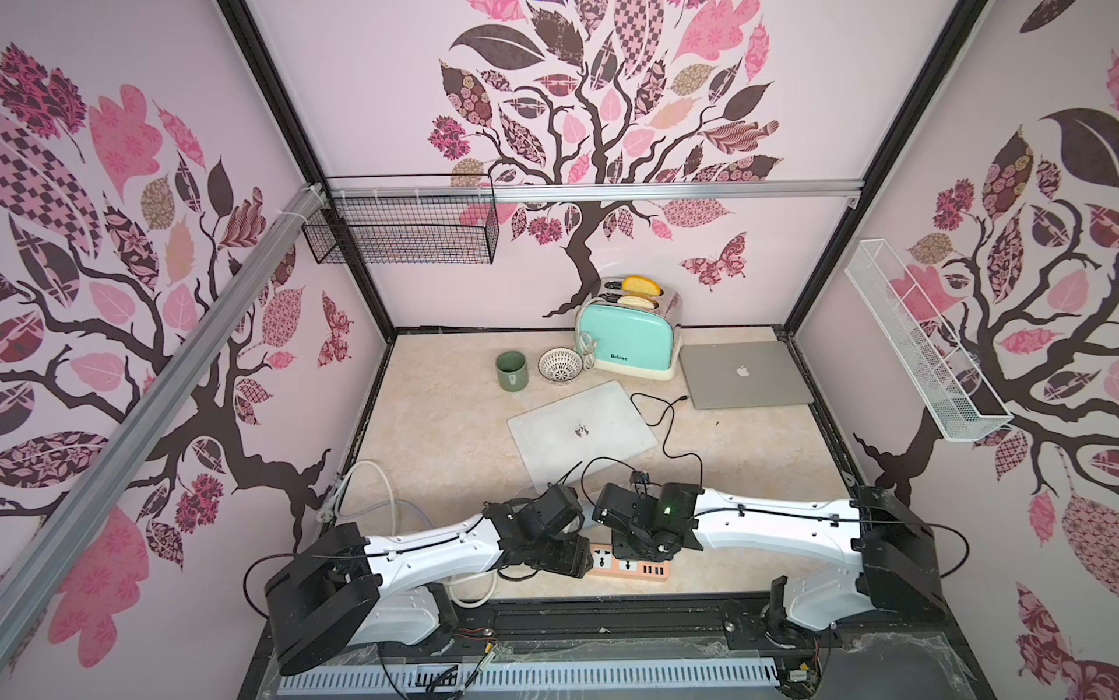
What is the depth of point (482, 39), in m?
0.742
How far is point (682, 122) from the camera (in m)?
0.853
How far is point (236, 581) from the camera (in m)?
0.440
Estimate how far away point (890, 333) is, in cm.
84.3
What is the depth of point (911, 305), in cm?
83.6
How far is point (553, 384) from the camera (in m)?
1.079
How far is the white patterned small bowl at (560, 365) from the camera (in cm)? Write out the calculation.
Physical span ≈ 11.6 cm
Endpoints: (538, 365), (582, 365)
Span in the image = 582 − 538 = 44 px
Focal length ≈ 420 px
Distance from the camera = focal length × physical span ÷ span in the image = 420 × 11.6 ÷ 44 = 110.7 cm
